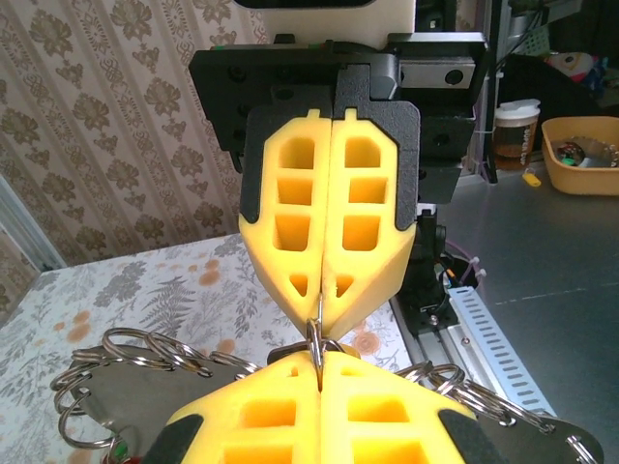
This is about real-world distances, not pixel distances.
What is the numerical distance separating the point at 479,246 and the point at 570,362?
239 millimetres

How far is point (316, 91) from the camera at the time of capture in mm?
117

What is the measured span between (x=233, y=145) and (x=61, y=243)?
909mm

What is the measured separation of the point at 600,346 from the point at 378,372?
537 mm

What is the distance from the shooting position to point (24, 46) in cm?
64.0

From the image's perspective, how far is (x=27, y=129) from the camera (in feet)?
2.36

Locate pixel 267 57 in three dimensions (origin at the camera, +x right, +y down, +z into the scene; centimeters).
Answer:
(-1.5, -5.7, 12.2)

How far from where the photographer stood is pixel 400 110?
11.0 cm

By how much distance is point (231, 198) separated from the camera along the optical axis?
0.85 meters

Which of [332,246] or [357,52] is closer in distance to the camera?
[332,246]

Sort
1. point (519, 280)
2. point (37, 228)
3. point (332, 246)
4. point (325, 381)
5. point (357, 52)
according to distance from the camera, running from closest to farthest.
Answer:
point (325, 381)
point (332, 246)
point (357, 52)
point (519, 280)
point (37, 228)

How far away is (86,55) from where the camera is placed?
657 mm

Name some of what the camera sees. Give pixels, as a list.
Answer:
- keyring (315,335)

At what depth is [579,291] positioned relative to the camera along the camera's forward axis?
0.54 m

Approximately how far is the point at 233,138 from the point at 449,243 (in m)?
0.58

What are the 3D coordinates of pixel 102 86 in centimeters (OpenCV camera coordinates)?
(-38.9, -27.0, 68.8)

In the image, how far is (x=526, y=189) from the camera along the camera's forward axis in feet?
2.51
